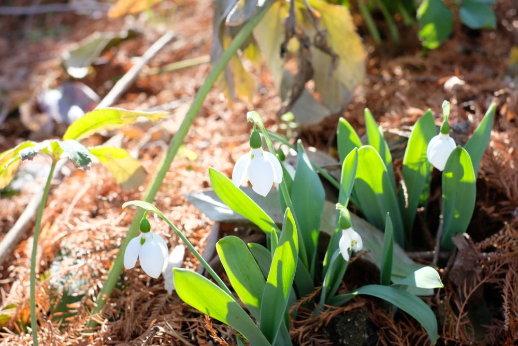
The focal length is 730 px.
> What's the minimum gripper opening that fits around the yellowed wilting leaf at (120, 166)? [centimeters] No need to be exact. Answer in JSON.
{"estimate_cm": 2}
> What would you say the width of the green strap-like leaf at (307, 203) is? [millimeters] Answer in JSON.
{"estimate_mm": 22}
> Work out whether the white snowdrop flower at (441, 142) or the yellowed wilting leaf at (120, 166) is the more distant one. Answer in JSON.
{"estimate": "yellowed wilting leaf"}
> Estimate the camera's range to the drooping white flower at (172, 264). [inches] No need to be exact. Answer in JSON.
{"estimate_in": 22}
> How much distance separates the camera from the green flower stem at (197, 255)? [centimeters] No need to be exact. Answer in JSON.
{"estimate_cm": 46}
